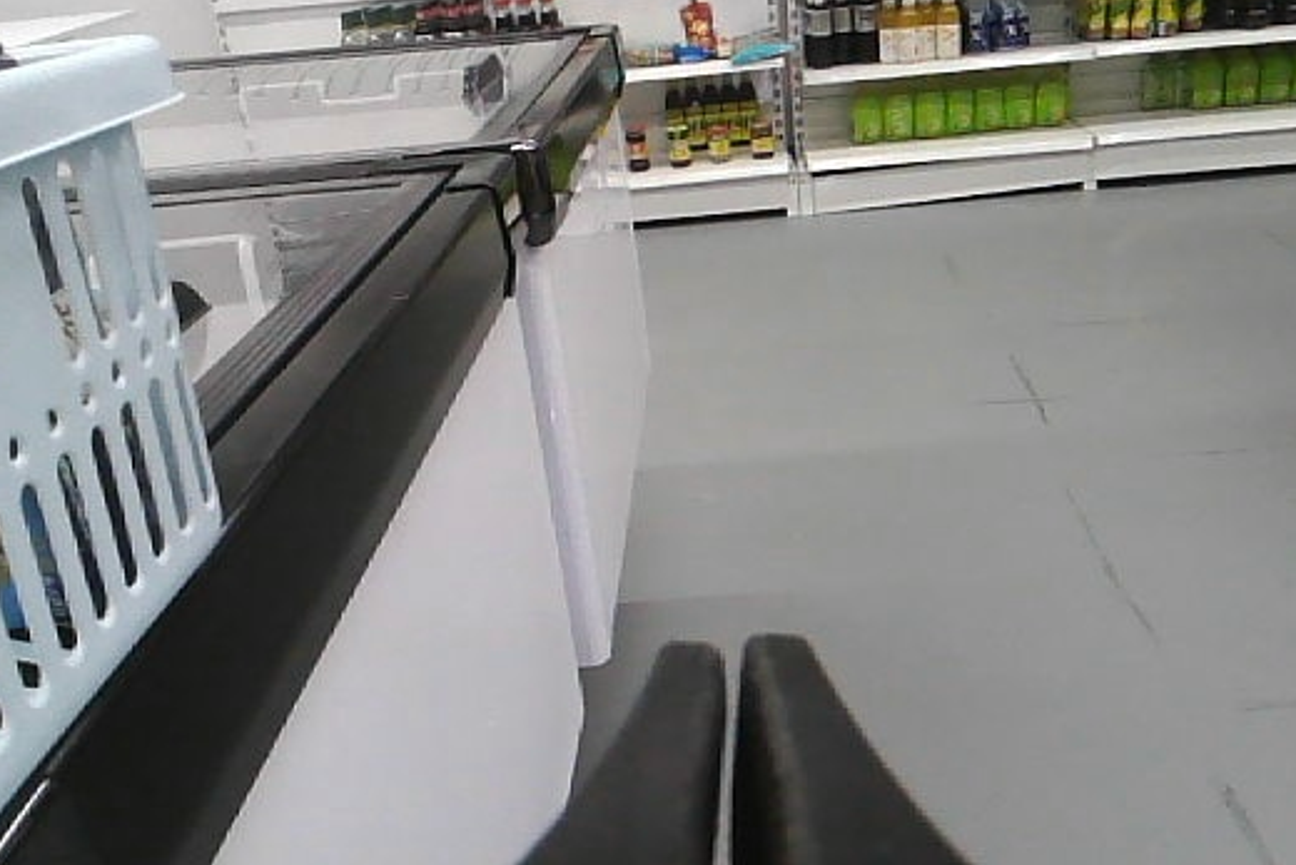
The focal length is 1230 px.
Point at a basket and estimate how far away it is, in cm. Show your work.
Location: (95, 504)
Edges: (94, 43), (94, 694)
Size in the image = 694 - 43 = 651 px
Physical size ≈ 16.3 cm
Depth = focal length · physical size / size in the image = 1230 · 16.3 / 651 = 30.8 cm
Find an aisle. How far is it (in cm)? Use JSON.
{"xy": [1020, 449], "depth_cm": 228.3}
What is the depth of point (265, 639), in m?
0.426
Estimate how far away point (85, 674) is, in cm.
31.7
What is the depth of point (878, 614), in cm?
182.5
